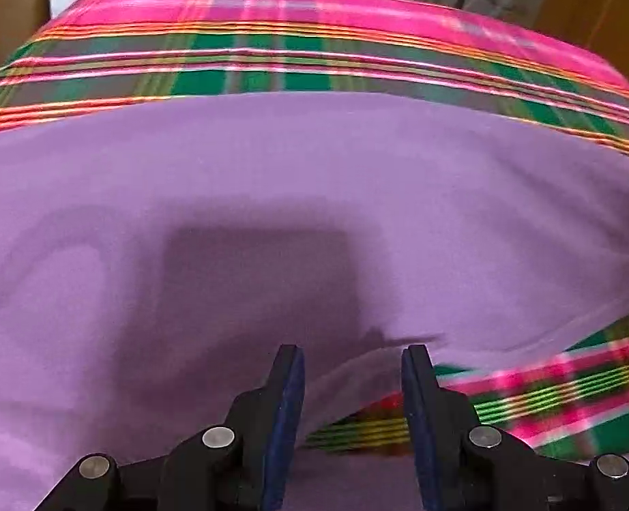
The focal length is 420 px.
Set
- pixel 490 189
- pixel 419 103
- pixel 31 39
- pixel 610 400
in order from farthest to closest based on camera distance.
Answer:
pixel 31 39
pixel 419 103
pixel 490 189
pixel 610 400

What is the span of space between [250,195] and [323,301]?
0.224 feet

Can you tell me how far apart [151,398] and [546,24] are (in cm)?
189.7

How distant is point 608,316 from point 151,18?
0.447 m

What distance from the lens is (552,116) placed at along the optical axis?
316 mm

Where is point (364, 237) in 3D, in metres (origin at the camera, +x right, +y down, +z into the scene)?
(0.022, -0.008, 0.188)

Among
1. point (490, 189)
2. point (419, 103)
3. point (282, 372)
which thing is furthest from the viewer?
point (419, 103)

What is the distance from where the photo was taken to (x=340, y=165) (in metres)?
0.217

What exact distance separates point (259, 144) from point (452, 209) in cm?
10.8

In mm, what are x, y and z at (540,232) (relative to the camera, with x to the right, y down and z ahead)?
(124, -12, 208)

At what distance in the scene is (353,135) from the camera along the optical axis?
233 mm

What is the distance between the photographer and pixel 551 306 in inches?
7.20

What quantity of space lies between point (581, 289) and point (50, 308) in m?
0.254

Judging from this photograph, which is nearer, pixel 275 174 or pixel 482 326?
pixel 482 326

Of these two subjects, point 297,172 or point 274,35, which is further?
point 274,35

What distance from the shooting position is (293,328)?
143mm

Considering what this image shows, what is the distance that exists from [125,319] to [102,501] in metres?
0.084

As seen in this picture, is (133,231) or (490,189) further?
(490,189)

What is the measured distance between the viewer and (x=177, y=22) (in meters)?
0.343

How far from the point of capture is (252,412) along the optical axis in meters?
0.086

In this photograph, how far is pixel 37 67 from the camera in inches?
10.98

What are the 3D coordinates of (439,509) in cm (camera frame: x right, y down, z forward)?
(2.1, 4.5, 6.2)

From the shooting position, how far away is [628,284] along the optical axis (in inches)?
7.71
